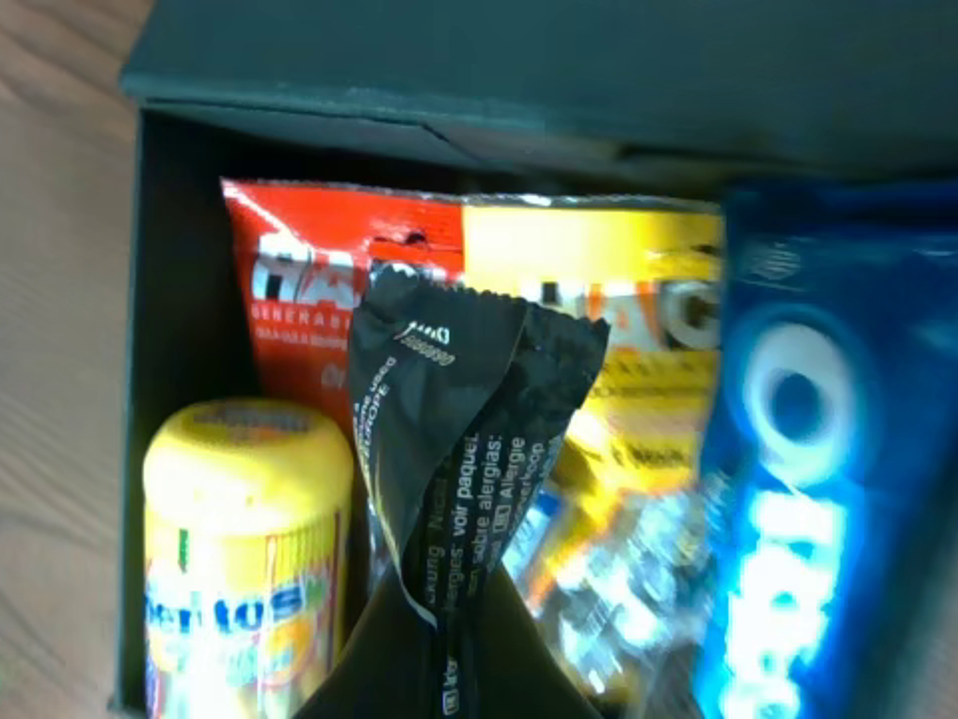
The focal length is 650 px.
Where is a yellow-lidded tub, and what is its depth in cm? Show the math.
Location: (246, 466)
Opposite edges: (146, 559), (344, 559)
Size in pixels = 344 - 146 = 198 px
Real size ~ 5.2 cm
Depth = focal length * real size / size in pixels = 650 * 5.2 / 198 = 17.1 cm
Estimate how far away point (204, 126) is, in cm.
17.4
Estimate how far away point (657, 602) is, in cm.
17.2
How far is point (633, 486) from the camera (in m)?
0.155
